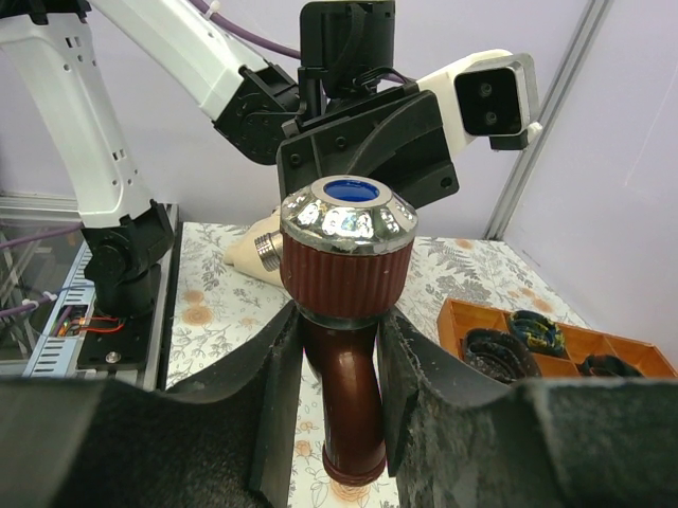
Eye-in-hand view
Between pixel x=153, y=438 and pixel x=458, y=374, which is nearer the lens?
pixel x=153, y=438
Between pixel x=246, y=472 and pixel x=607, y=174, which is nearer the lens?
pixel x=246, y=472
Between pixel x=218, y=105 and pixel x=605, y=405, which is nearer the lens?
pixel x=605, y=405
please estimate depth for pixel x=348, y=478
Report lengths in millimeters. Digits only.
117
